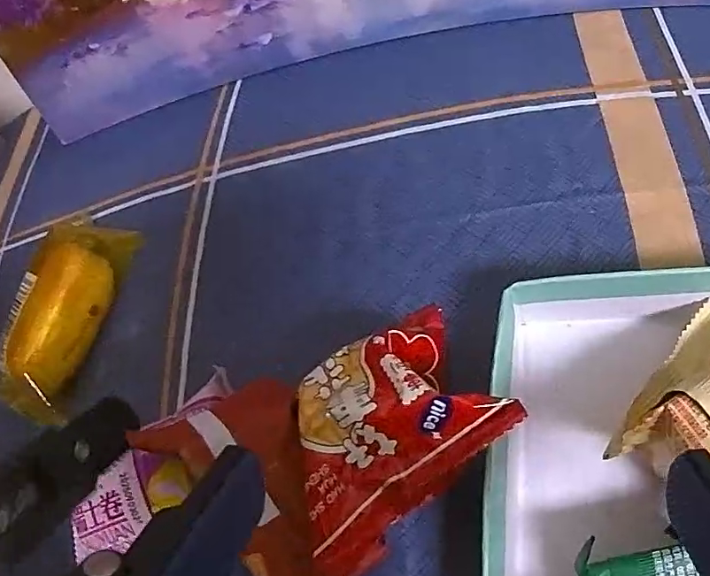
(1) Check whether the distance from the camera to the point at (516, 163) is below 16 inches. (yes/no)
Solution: Yes
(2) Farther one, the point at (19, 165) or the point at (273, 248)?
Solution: The point at (19, 165)
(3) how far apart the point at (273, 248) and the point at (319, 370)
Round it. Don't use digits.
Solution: Four inches
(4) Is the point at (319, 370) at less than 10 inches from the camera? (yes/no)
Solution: Yes
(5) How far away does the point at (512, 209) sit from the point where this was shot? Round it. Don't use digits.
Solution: Eight inches
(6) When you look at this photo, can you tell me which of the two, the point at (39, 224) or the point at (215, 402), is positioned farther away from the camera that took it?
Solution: The point at (39, 224)
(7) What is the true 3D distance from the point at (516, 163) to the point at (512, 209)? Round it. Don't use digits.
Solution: One inch
